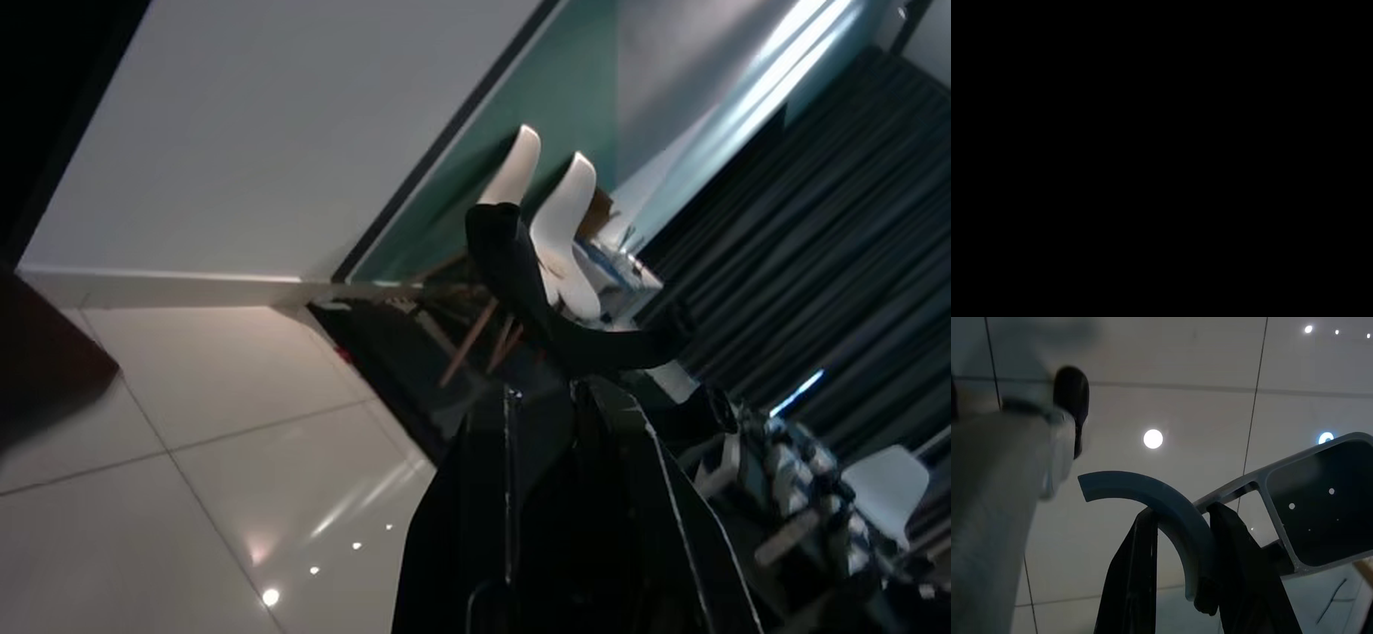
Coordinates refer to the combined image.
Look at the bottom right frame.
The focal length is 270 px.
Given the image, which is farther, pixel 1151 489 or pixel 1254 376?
pixel 1254 376

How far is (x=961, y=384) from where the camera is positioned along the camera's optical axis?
21.29 inches

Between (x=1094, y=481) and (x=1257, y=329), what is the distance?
2.268ft

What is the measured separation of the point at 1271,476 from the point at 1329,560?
4.0cm

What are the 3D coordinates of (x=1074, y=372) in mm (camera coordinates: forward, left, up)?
(537, 178, 200)

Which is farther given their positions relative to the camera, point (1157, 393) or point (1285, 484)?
point (1157, 393)

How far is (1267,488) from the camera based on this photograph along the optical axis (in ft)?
0.361

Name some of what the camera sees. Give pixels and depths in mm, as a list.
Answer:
- blue-grey curved strip (1149, 495): 93 mm

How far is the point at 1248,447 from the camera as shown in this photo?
2.337ft

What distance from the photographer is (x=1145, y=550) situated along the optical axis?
7.8 centimetres

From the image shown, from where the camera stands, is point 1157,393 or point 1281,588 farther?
point 1157,393

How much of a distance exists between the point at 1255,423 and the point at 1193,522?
26.29 inches

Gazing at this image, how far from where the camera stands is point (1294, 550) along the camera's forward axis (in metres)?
0.113

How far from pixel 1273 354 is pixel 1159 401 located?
0.311 m

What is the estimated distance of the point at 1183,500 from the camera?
94 millimetres

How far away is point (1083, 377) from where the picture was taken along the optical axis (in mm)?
552

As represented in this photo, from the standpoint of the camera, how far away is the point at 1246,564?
7.2 cm

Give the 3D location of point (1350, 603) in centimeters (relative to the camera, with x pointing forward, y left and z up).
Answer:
(94.9, -66.3, -46.4)
